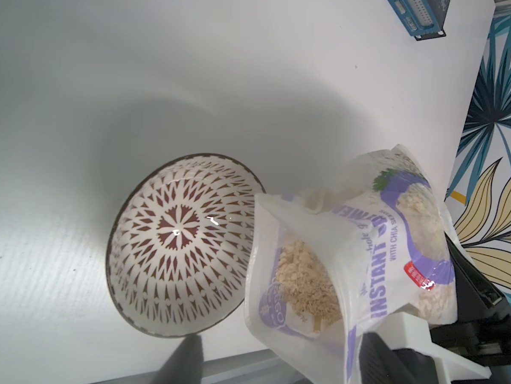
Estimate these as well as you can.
Aligning the TCP with the patterned bowl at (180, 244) requires a shift to the left.
The approach depth from the fingertips to the patterned bowl is about 11.6 cm.
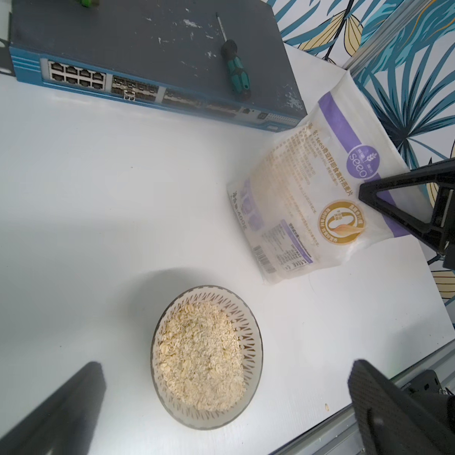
Aligning the TCP with the small lattice-patterned bowl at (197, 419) requires a shift to the left.
The approach depth from the fingertips to the green-handled screwdriver is about 37.8 cm.
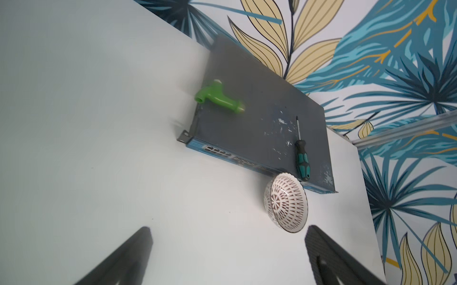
Aligning the TCP with the green-handled screwdriver requires a shift to the right.
The approach depth from the fingertips to the green-handled screwdriver is about 25.4 cm.
